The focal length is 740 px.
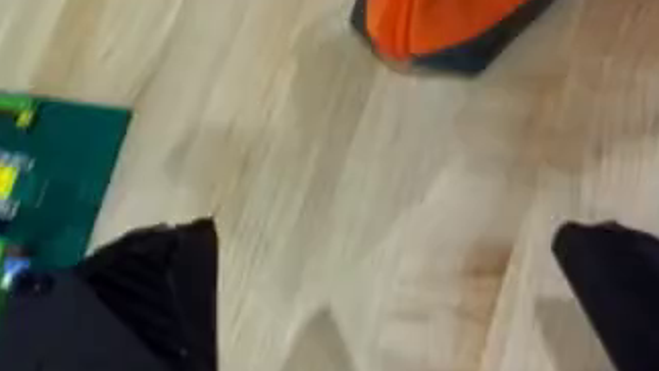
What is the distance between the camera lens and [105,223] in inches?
16.62

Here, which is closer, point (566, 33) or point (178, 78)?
point (566, 33)

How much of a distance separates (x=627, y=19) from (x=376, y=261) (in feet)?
0.556

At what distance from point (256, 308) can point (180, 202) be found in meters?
0.078

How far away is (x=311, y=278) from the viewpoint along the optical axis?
0.382m

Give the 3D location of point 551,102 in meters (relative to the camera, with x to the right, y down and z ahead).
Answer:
(0.106, -0.040, 0.382)

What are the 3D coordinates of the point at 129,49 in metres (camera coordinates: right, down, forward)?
(-0.127, -0.087, 0.460)

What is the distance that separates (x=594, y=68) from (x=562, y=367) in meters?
0.145

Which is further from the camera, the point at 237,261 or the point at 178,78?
the point at 178,78

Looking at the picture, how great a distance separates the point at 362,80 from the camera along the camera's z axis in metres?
0.412

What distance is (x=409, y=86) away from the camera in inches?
15.87

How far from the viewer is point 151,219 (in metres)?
0.415

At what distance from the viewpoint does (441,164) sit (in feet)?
1.263

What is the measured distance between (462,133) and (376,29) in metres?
0.069

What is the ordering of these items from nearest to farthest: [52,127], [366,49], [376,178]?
[376,178] < [366,49] < [52,127]

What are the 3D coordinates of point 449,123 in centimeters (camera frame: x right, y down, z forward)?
(6.0, -3.2, 39.1)

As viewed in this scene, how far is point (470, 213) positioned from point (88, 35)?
0.888 feet

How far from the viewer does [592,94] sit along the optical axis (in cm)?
37.8

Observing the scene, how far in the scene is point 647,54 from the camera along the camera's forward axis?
14.91 inches

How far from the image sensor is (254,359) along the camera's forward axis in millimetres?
374

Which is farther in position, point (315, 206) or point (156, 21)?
point (156, 21)

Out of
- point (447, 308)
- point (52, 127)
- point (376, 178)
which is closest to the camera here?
point (447, 308)

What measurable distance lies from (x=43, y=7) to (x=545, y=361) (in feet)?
1.258
